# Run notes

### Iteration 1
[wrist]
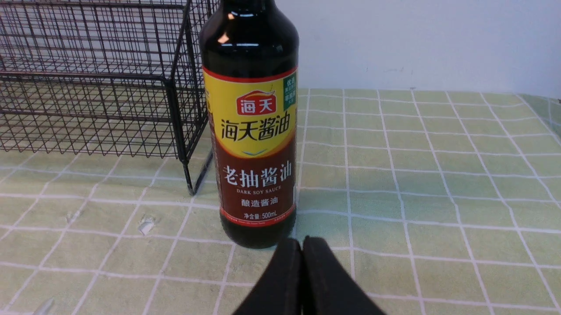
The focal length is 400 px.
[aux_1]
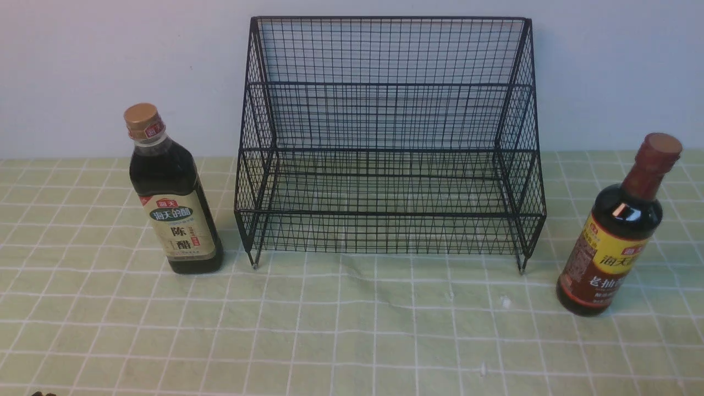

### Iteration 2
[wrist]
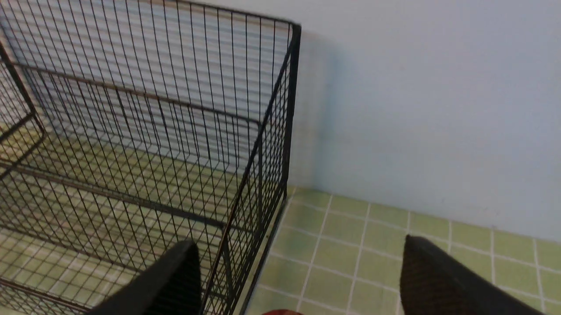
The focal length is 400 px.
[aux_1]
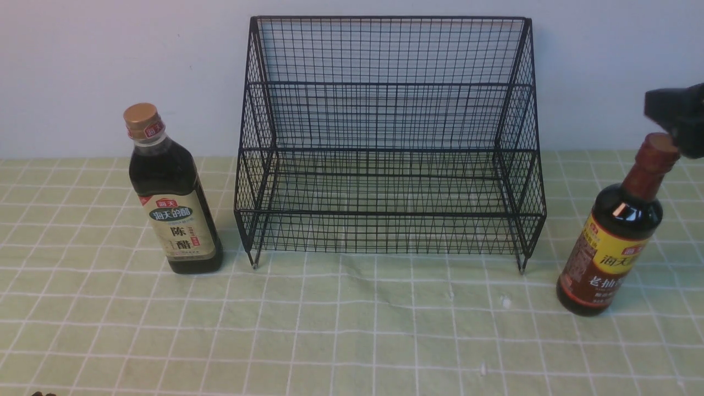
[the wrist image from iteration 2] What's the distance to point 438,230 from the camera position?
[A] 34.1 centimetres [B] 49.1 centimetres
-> [B]
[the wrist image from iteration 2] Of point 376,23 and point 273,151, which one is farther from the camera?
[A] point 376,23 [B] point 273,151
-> [B]
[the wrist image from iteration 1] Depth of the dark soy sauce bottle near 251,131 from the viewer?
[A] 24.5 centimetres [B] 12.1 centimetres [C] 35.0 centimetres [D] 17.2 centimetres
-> [A]
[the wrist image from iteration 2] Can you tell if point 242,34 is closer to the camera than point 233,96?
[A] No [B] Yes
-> [B]
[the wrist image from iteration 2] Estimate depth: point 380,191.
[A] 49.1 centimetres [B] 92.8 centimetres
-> [A]
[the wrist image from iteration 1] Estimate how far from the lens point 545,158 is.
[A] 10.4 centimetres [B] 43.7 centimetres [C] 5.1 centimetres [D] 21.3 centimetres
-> [B]
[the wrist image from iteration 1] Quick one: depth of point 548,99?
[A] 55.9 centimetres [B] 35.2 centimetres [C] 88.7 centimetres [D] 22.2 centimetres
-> [A]
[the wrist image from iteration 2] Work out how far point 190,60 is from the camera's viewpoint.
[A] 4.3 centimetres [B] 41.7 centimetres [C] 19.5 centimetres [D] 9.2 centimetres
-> [B]
